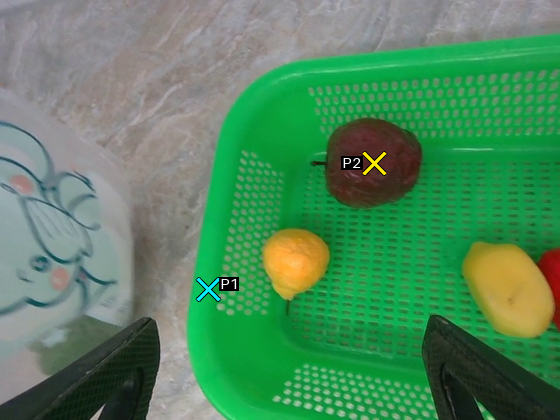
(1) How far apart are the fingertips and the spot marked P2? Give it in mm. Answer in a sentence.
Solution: The gap between the jaw tips and the spot marked P2 is about 188 millimeters.
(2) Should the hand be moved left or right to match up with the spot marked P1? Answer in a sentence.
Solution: With the gripper as reference, the spot marked P1 sits to the left.
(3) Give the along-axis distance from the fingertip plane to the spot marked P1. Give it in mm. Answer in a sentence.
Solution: To be level with the spot marked P1, the gripper must still advance 126 millimeters.
